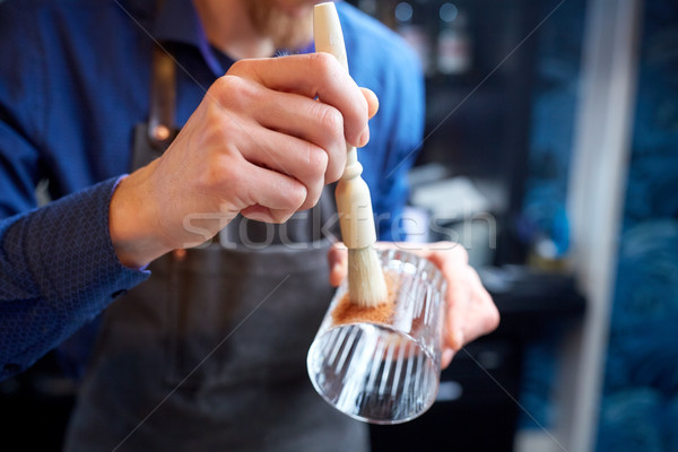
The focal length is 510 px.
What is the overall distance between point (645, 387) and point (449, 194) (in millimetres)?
691

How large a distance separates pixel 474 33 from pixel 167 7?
41.0 inches

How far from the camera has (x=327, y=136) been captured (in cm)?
30

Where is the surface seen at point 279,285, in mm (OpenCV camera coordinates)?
(-71, 71, 610)

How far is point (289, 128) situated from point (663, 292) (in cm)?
125

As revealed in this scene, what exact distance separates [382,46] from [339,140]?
1.57 ft

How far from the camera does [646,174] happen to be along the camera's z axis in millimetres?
1198

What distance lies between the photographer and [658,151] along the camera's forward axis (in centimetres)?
119

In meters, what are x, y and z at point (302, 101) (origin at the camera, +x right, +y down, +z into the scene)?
(-0.02, -0.07, 0.30)

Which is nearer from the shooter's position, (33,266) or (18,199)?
(33,266)

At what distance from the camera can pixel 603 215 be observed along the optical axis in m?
1.24

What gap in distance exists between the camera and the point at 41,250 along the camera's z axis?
389 mm

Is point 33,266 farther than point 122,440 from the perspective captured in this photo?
No

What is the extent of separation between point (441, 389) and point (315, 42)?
1.05m

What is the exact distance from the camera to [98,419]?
619 mm

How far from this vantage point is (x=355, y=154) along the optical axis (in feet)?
1.09

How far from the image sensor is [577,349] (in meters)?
1.33

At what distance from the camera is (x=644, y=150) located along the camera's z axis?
1.18 meters

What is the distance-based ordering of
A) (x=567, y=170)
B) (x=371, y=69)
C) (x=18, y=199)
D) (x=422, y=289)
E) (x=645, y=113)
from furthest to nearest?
(x=567, y=170) > (x=645, y=113) > (x=371, y=69) > (x=18, y=199) > (x=422, y=289)

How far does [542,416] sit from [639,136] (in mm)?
816

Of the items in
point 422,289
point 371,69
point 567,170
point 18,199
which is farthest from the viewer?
point 567,170

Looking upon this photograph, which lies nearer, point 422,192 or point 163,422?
point 163,422

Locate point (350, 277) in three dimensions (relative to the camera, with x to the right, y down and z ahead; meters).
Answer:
(0.01, 0.03, 0.34)
